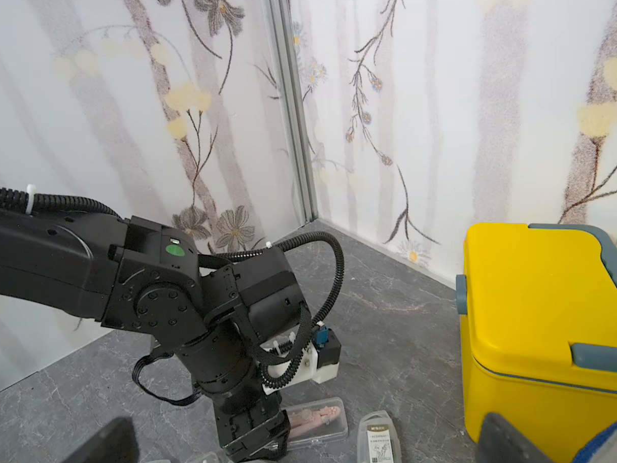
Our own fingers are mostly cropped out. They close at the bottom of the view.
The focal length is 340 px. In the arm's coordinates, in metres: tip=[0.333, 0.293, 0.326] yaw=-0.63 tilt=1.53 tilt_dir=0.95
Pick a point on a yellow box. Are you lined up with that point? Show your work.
Yellow box: pixel (564, 355)
Spot straight below the gripper: below the image
Gap right in the image ~ 0.202 m
Gap up in the image ~ 0.156 m
Image right, in the arm's axes = (cos(yaw), sin(yaw)) = (cos(-0.63), sin(-0.63)) = (0.808, -0.589)
Image up, in the arm's axes = (-sin(yaw), cos(yaw)) = (0.589, 0.808)
Move = gap right * image right + gap up * image up = 0.202 * (0.808, -0.589) + 0.156 * (0.589, 0.808) = (0.255, 0.007) m
Target = tip + move = (0.333, 0.293) + (0.255, 0.007) = (0.588, 0.300) m
Distance to move = sqrt(0.255**2 + 0.007**2) = 0.255 m
Lined up (within 0.02 m)? 0.255 >= 0.02, so no
